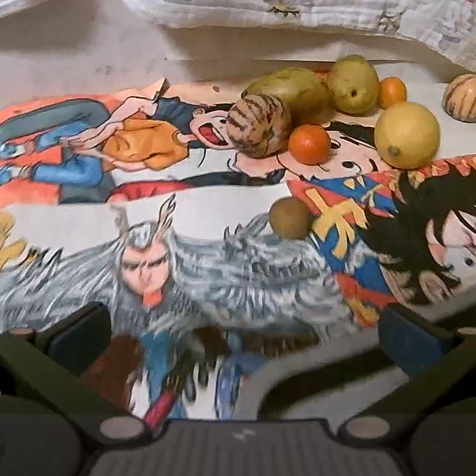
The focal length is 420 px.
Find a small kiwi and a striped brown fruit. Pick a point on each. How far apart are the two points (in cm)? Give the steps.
Small kiwi: at (289, 217), depth ≈ 26.1 cm
Striped brown fruit: at (259, 125), depth ≈ 30.9 cm
Gap across the image ≈ 6.9 cm
Depth gap = 30.9 - 26.1 = 4.8 cm
Total distance = sqrt(gap across the image^2 + depth gap^2) = sqrt(6.9^2 + 4.8^2) = 8.4 cm
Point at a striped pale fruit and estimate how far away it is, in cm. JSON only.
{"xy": [466, 98], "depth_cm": 39.3}
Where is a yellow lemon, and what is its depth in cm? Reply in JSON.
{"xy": [406, 134], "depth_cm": 30.8}
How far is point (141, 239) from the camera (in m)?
0.251
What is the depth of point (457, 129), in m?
0.402
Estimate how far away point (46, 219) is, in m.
0.253
